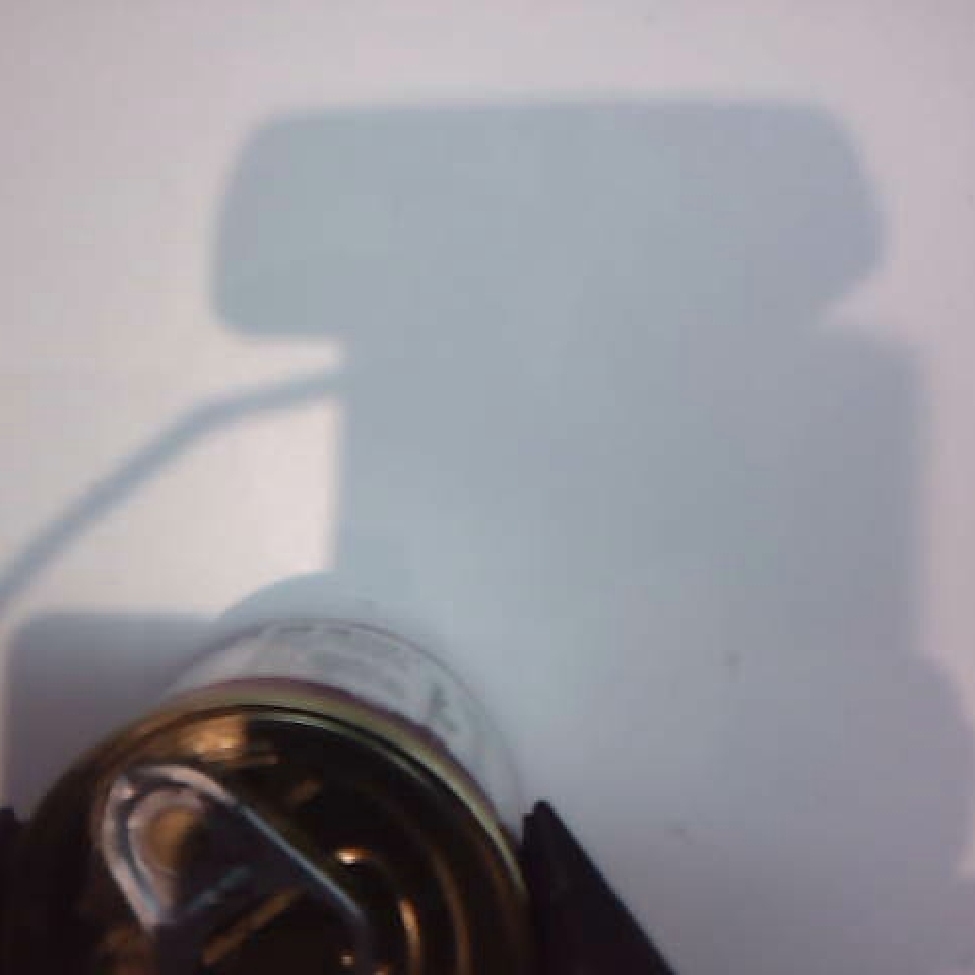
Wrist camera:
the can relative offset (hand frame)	0.1in to the right, 0.2in up and 0.1in back
